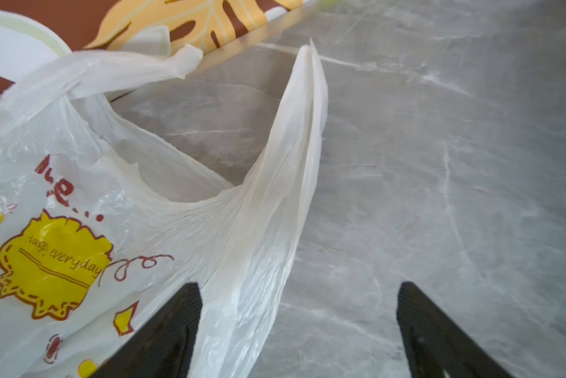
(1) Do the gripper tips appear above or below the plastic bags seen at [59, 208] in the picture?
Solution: below
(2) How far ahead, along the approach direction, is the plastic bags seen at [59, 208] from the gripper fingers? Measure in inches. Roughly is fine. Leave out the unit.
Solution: 5
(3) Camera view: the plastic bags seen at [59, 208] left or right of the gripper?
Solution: left
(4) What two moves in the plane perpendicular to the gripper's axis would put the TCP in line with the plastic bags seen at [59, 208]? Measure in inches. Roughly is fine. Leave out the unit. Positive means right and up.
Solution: (-8, -2)
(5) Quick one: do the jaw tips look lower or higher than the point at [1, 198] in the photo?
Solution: lower
